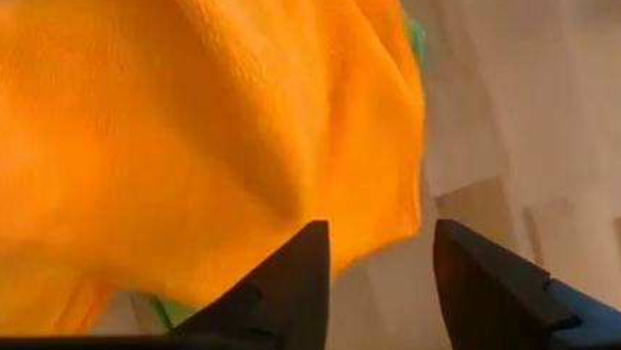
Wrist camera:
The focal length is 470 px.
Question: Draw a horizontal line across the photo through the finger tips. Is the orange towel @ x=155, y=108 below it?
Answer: no

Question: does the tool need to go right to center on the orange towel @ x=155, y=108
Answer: no

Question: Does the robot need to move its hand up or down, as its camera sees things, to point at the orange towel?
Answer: up

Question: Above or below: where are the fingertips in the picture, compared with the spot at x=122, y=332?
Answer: above

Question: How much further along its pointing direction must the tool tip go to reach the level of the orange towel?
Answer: 3.2 centimetres

